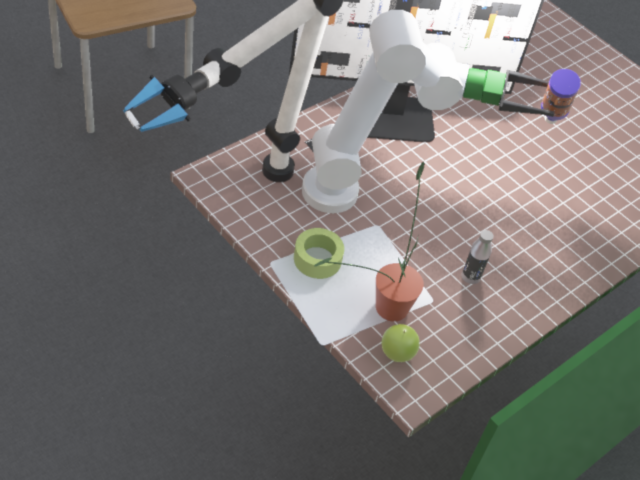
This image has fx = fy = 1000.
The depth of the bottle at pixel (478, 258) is 2.3 m.
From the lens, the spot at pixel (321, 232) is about 2.4 m away.
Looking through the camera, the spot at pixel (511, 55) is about 2.5 m away.
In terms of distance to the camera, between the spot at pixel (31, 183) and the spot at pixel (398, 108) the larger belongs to the spot at pixel (31, 183).
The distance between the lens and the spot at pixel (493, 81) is 2.3 m.
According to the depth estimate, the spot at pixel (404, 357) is 2.2 m from the camera.
